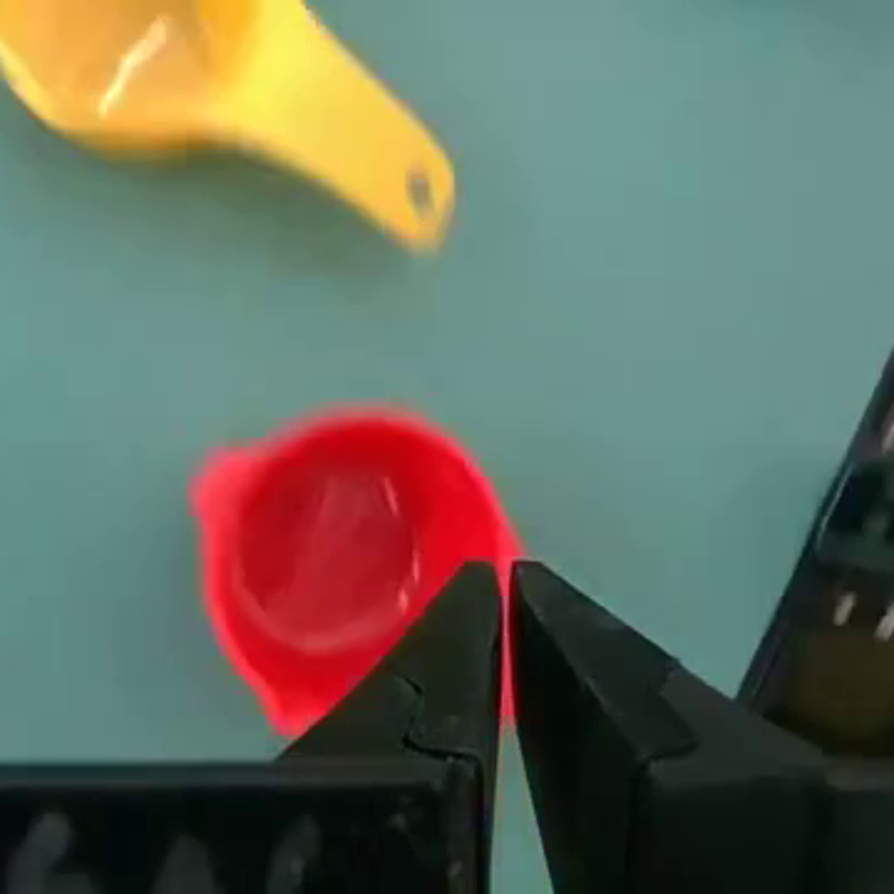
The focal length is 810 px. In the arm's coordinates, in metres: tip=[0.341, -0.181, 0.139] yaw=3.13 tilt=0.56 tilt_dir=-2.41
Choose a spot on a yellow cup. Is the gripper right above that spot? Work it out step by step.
Yellow cup: pixel (204, 88)
Where the gripper would land: (268, 530)
Error right in the image ≈ -0.022 m
Error up in the image ≈ 0.114 m
Image right, in the arm's axes = (cos(yaw), sin(yaw)) = (cos(3.13), sin(3.13)) = (-1.000, 0.012)
Image up, in the arm's axes = (-sin(yaw), cos(yaw)) = (-0.012, -1.000)
Move = error right · image right + error up · image up = -0.022 · (-1.000, 0.012) + 0.114 · (-0.012, -1.000) = (0.021, -0.114) m
New position = tip + move = (0.341, -0.181) + (0.021, -0.114) = (0.362, -0.295) m
Length of the move = √(0.021² + (-0.114)²) = 0.116 m
Lined up (within 0.02 m)? 0.116 ≥ 0.02, so no
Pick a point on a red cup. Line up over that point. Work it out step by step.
Red cup: pixel (346, 552)
Where the gripper would land: (268, 530)
Error right in the image ≈ 0.024 m
Error up in the image ≈ -0.008 m
Image right, in the arm's axes = (cos(yaw), sin(yaw)) = (cos(3.13), sin(3.13)) = (-1.000, 0.012)
Image up, in the arm's axes = (-sin(yaw), cos(yaw)) = (-0.012, -1.000)
Move = error right · image right + error up · image up = 0.024 · (-1.000, 0.012) + (-0.008) · (-0.012, -1.000) = (-0.024, 0.008) m
New position = tip + move = (0.341, -0.181) + (-0.024, 0.008) = (0.317, -0.173) m
Length of the move = √((-0.024)² + 0.008²) = 0.025 m
Lined up before moving (within 0.02 m)? 0.025 ≥ 0.02, so no
